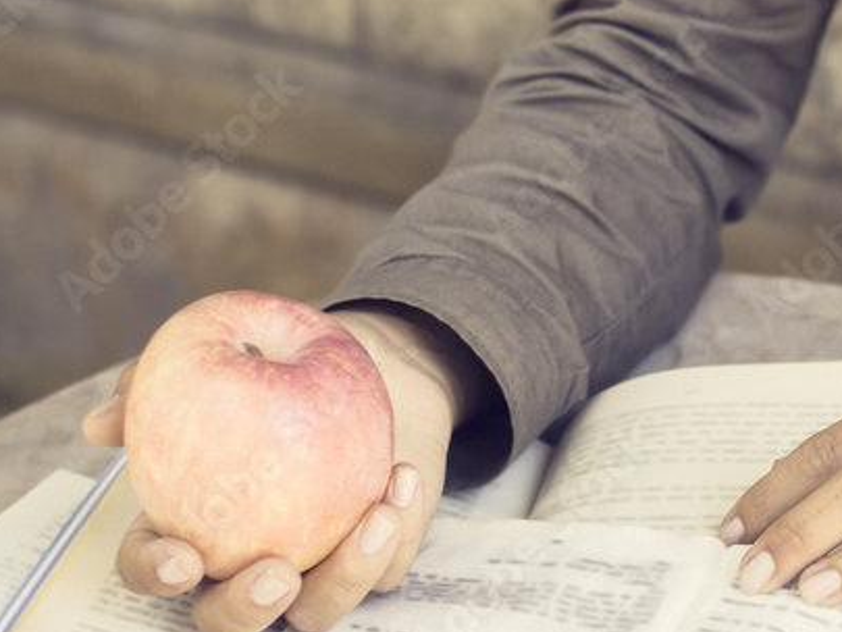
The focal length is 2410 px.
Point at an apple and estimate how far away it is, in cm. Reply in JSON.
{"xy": [256, 431], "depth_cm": 68.6}
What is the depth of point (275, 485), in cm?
68.8
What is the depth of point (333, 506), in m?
0.699
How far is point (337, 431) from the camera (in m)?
0.699
